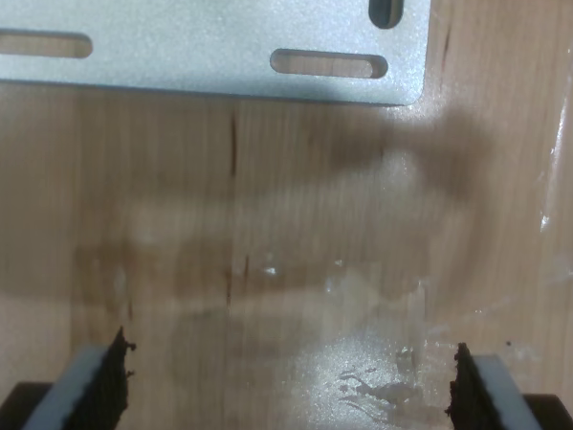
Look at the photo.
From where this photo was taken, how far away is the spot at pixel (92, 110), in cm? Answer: 15.1 cm.
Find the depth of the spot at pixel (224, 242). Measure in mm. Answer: 161 mm.
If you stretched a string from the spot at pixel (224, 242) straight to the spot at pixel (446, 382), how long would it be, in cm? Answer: 7.9 cm.
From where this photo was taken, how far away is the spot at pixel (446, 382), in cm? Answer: 17.5 cm.
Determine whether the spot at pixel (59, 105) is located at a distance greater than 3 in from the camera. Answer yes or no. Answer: Yes.
